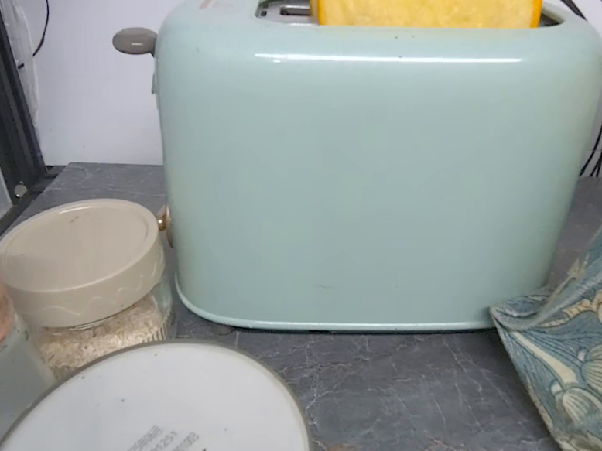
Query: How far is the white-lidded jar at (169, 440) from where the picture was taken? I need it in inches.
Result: roughly 5.5 in
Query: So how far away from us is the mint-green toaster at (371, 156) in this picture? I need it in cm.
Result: roughly 24.3 cm
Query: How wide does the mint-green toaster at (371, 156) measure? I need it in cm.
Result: roughly 20.5 cm
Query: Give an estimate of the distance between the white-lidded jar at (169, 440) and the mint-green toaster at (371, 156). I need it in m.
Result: roughly 0.148 m
